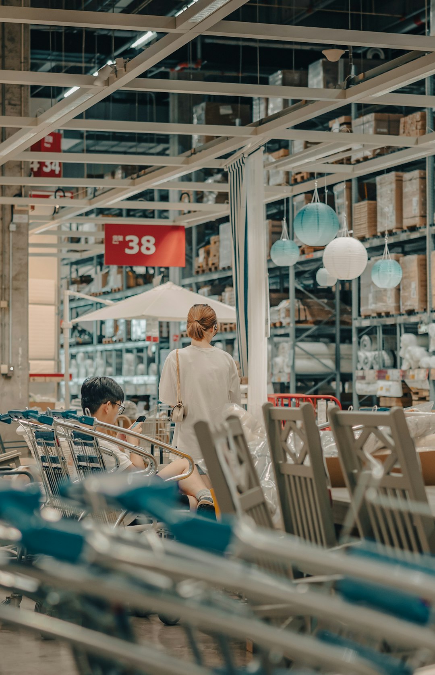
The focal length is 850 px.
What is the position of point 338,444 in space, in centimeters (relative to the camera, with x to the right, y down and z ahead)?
(36, 32, 253)

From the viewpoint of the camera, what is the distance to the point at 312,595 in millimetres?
1043

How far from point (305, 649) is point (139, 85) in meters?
6.69

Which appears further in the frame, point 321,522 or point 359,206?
point 359,206

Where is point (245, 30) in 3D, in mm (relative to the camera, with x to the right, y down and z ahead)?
(200, -2192, 6078)

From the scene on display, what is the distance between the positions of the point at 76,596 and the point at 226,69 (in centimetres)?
1694

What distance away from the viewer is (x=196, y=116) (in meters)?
13.0

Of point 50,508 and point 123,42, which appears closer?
point 50,508

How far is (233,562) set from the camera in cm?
126

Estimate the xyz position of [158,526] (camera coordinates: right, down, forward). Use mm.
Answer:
(-306, 983, 4418)

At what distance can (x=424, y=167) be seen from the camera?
505 inches

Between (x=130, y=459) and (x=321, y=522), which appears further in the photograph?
(x=130, y=459)

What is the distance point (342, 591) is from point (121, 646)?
324 mm

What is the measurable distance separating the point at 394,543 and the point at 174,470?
2.46 metres

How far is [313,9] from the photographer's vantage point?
13656mm

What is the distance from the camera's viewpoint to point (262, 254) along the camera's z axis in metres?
8.43

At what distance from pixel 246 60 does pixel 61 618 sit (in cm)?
1646

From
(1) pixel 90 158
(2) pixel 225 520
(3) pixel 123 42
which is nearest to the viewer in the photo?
(2) pixel 225 520

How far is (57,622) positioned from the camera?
1.14 m

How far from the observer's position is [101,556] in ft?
3.56

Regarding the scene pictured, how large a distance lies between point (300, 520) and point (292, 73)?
11.0 meters

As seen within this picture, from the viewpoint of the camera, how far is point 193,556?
44.6 inches

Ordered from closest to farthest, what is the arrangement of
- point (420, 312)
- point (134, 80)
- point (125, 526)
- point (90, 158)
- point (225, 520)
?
point (225, 520) < point (125, 526) < point (134, 80) < point (90, 158) < point (420, 312)
